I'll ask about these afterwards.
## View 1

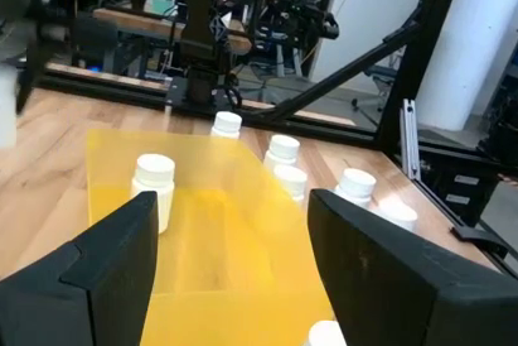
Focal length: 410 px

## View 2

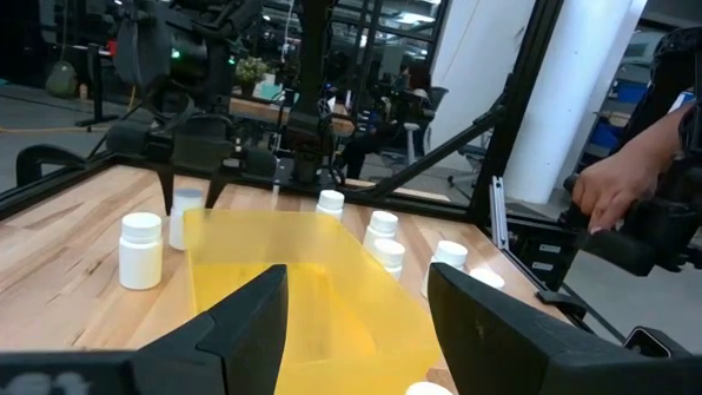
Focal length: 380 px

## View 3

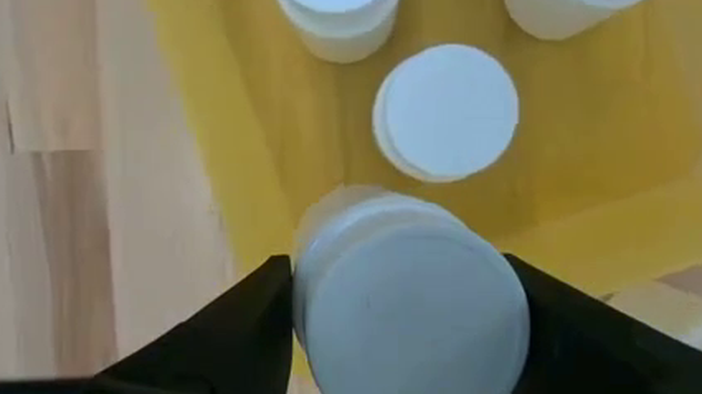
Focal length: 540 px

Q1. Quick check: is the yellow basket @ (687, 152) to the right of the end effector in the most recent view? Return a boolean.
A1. True

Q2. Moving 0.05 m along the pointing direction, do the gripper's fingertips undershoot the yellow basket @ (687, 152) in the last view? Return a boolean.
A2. True

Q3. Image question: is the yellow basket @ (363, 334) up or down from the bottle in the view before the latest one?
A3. Down.

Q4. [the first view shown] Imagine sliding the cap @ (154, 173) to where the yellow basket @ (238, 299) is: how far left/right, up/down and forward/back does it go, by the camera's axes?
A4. Right 0.065 m, down 0.069 m, back 0.113 m.

